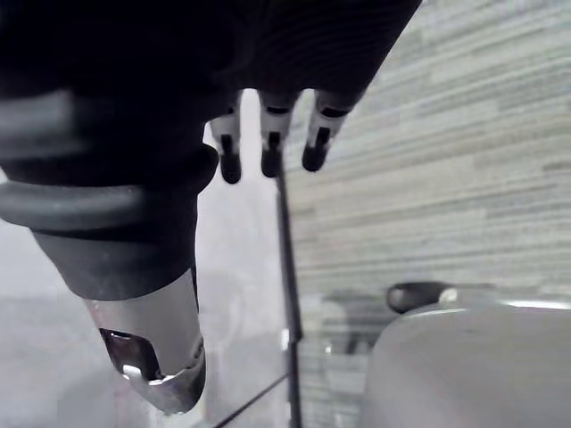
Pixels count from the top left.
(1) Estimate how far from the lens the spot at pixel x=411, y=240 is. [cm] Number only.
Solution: 57.1
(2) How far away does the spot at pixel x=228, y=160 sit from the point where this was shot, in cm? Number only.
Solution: 13.8
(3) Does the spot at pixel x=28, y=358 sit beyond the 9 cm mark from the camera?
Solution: yes
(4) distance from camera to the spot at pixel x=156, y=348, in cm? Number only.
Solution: 7.1
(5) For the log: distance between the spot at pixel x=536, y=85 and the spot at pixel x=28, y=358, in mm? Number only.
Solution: 850
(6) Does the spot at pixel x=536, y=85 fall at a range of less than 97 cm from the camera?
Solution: yes
